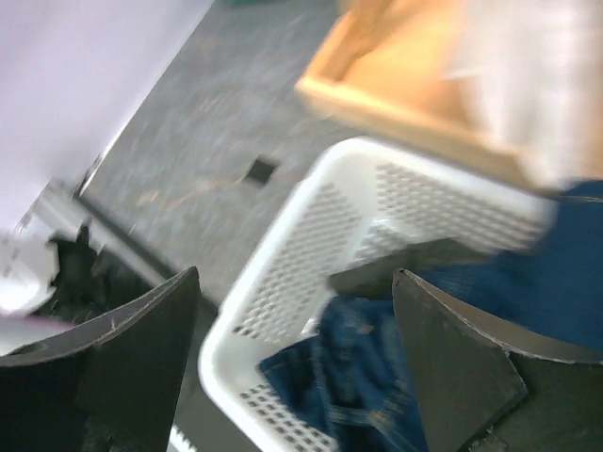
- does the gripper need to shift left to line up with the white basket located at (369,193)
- No
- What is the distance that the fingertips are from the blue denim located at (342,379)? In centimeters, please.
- 21.1 cm
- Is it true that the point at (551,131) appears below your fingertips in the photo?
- No
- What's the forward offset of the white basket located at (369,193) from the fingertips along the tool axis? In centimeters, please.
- 20.8 cm
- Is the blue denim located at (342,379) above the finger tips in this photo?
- No
